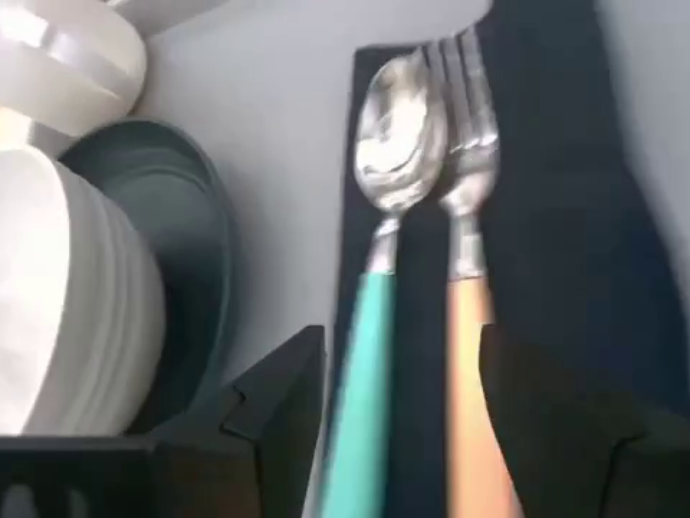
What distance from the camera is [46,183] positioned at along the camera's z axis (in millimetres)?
192

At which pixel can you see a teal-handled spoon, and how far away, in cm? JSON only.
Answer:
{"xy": [390, 130], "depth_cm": 17.9}

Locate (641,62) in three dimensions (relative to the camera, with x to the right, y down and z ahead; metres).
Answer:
(0.100, -0.066, 0.155)

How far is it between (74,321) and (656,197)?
18.7 centimetres

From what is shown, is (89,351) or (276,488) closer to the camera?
(276,488)

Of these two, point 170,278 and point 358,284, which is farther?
point 170,278

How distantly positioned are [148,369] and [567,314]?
155 millimetres

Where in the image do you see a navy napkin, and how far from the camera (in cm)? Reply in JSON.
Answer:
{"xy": [551, 216], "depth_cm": 14.9}

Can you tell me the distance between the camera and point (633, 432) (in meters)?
0.059

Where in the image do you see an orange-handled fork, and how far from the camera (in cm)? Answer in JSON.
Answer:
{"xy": [465, 115], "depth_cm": 17.3}

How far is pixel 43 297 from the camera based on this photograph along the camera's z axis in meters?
0.241

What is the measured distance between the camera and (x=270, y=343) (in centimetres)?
20.3

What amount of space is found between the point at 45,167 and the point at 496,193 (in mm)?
167

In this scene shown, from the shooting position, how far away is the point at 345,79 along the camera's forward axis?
0.220m

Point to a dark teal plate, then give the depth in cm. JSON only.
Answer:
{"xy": [191, 245], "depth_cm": 23.7}

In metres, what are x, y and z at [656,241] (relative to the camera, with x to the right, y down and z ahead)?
(0.092, -0.005, 0.135)

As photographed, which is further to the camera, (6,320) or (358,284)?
(6,320)

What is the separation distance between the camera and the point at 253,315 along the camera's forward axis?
0.695ft

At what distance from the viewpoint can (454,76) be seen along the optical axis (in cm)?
17.9

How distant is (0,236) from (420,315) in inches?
7.92

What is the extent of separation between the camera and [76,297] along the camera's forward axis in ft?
0.501
